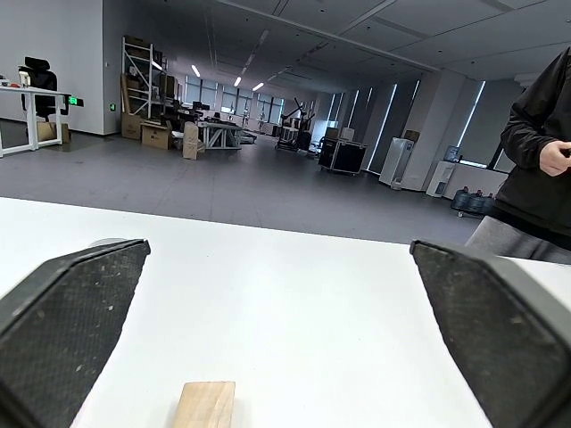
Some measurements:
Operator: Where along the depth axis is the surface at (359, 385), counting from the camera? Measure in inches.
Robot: Roughly 9.9 inches
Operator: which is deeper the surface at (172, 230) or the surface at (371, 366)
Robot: The surface at (172, 230)
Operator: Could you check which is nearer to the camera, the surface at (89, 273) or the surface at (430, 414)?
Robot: The surface at (89, 273)
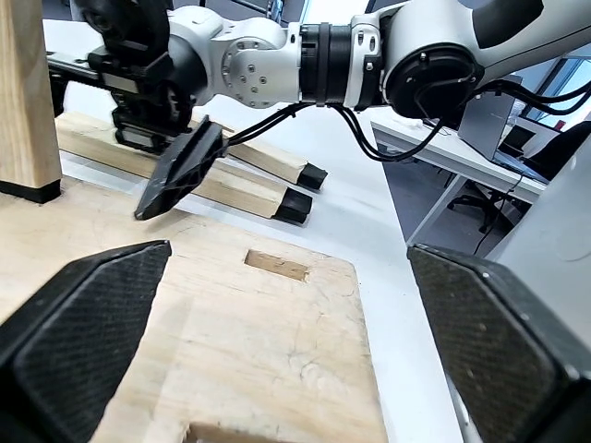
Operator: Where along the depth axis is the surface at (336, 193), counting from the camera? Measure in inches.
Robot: Roughly 12.9 inches
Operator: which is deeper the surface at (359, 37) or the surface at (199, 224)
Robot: The surface at (359, 37)
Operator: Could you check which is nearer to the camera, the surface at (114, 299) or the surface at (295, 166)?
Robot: The surface at (114, 299)
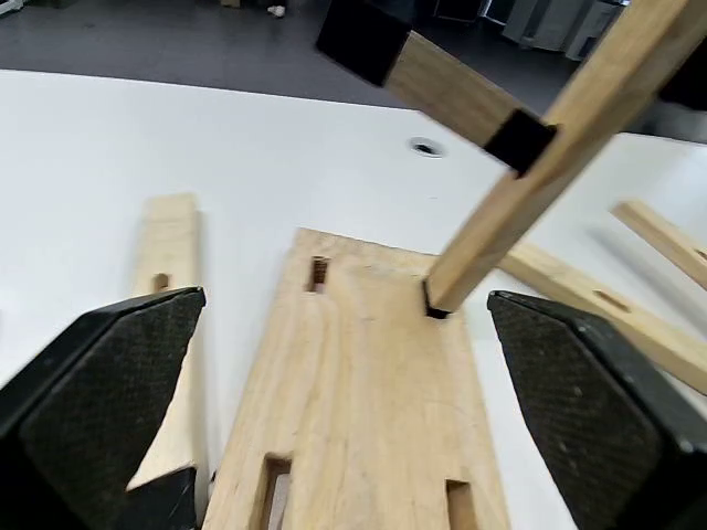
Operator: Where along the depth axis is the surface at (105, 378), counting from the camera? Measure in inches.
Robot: Roughly 2.6 inches
